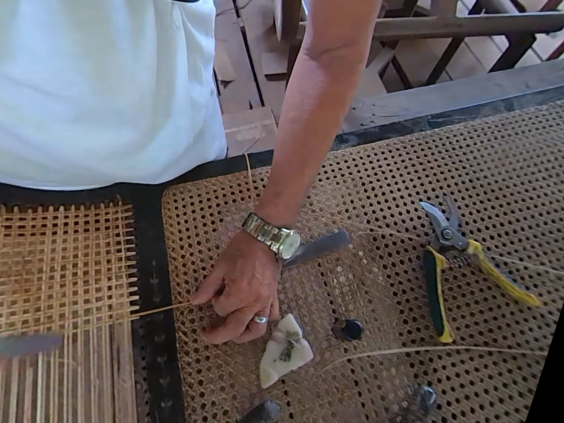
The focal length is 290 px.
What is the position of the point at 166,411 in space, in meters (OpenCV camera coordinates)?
(-0.140, 0.242, 0.354)

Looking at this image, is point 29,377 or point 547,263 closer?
point 29,377

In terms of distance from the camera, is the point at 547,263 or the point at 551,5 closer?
the point at 547,263

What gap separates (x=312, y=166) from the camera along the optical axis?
35.1 cm

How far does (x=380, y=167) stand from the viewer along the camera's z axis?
1.527 ft

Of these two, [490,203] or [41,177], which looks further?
[490,203]

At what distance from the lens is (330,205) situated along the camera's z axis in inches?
17.56

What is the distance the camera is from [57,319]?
35.7cm

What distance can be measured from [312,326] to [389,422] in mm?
134

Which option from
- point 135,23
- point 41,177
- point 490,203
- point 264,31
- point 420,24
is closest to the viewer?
point 135,23

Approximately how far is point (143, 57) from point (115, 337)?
1.102ft

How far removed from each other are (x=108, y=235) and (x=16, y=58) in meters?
0.29

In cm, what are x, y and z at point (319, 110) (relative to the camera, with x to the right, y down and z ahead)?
(4.4, -11.7, 34.0)

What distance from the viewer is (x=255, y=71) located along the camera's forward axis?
1635mm

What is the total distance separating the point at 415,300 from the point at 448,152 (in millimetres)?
249

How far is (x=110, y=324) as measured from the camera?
0.38 metres

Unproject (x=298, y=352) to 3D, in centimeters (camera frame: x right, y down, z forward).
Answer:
(2.0, 17.4, 35.9)

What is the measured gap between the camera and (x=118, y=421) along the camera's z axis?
0.34 m

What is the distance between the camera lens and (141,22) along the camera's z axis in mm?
205

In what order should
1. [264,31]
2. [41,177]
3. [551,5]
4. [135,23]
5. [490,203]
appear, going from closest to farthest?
[135,23]
[41,177]
[490,203]
[551,5]
[264,31]

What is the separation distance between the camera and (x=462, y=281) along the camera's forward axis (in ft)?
1.33

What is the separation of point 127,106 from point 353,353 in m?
0.37

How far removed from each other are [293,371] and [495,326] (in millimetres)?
272
